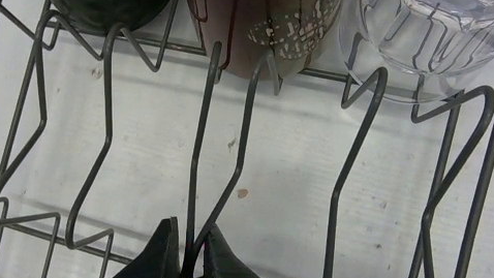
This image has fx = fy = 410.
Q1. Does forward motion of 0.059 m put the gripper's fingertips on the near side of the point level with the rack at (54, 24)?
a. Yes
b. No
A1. a

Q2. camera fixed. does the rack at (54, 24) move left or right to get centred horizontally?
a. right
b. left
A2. a

